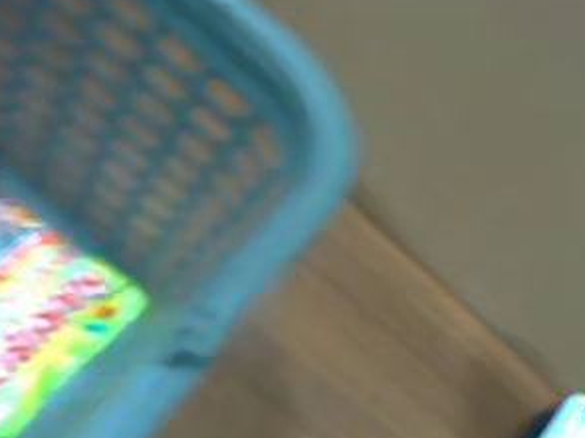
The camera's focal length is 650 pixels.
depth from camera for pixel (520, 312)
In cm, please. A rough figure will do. roughly 66 centimetres
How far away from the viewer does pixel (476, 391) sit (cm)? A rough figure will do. roughly 65 centimetres
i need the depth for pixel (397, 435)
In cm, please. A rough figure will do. roughly 58 centimetres
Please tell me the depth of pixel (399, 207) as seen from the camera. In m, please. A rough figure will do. roughly 0.68 metres
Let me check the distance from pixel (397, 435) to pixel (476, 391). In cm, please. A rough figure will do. roughly 12 centimetres
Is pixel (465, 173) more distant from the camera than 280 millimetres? yep
